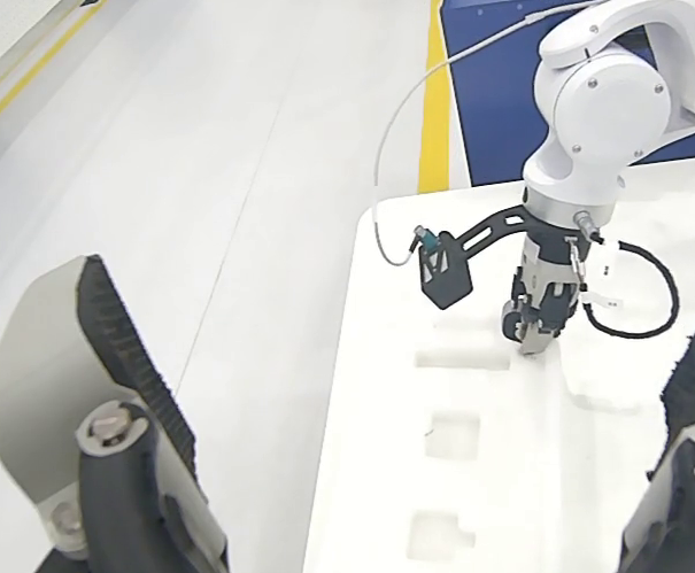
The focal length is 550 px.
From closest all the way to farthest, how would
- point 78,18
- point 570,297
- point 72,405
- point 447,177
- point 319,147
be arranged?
point 72,405, point 570,297, point 447,177, point 319,147, point 78,18

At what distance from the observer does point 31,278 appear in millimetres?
2042

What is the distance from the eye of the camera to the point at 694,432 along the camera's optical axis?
8.3 centimetres

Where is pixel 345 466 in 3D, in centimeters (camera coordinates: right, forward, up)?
(-0.2, 52.1, -16.9)

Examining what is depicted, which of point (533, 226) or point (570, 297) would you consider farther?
point (570, 297)

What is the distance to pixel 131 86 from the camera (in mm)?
2857

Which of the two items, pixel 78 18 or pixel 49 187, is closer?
pixel 49 187

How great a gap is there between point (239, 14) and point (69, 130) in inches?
43.40

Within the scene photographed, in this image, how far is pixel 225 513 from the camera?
4.096 feet

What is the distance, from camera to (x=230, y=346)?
5.113ft

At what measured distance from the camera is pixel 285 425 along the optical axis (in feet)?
4.411

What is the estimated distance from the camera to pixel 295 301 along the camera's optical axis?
1.587 metres

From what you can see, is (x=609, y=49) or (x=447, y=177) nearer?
(x=609, y=49)

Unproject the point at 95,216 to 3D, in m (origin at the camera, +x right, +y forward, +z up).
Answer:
(-0.935, 2.169, 0.262)

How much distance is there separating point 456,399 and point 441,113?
1.627 meters

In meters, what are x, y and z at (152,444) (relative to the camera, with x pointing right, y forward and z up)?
(-0.029, 0.087, -0.024)

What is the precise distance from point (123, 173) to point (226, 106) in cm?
51.4

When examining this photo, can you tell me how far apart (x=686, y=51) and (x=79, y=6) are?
4.557 meters

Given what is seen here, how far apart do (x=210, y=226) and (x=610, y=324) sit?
61.69 inches

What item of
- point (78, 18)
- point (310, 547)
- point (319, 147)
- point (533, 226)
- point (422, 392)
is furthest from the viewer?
point (78, 18)

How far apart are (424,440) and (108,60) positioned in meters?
3.318

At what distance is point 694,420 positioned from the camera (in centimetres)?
8.8

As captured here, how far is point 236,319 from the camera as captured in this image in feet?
5.289
